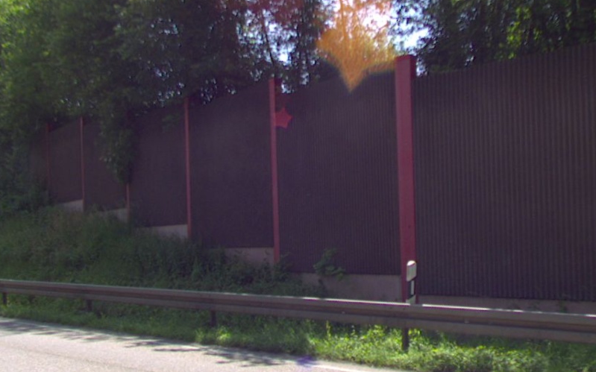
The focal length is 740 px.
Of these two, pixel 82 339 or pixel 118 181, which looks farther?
pixel 118 181

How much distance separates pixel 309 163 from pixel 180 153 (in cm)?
566

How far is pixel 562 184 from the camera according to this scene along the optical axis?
10.4m

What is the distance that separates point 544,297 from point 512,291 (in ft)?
1.59

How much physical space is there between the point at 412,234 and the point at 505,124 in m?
2.30

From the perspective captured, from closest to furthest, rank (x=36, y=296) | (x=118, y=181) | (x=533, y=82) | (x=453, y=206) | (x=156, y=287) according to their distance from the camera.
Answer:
(x=533, y=82) < (x=453, y=206) < (x=156, y=287) < (x=36, y=296) < (x=118, y=181)

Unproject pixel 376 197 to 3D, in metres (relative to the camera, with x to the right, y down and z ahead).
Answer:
(1.33, 0.21, 12.71)

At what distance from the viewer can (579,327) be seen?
820 cm

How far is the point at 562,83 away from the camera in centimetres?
1043

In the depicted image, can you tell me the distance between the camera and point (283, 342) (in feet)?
34.9

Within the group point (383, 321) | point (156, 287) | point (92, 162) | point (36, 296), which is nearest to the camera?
point (383, 321)

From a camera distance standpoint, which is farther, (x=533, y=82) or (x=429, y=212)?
(x=429, y=212)

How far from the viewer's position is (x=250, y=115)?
1617cm

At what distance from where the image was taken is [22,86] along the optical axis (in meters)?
26.5

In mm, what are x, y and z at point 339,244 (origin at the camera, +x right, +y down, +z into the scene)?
(761, 1051, 13559)

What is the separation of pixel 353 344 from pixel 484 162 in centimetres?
336

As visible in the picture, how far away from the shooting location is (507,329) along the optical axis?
8731 mm

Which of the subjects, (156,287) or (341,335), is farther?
(156,287)

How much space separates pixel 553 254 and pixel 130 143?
45.5 feet

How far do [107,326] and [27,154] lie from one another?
747 inches

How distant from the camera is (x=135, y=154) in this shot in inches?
832

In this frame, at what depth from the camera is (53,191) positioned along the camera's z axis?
27817 mm

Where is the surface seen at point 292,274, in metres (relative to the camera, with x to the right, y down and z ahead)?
(-0.11, 1.73, 14.83)
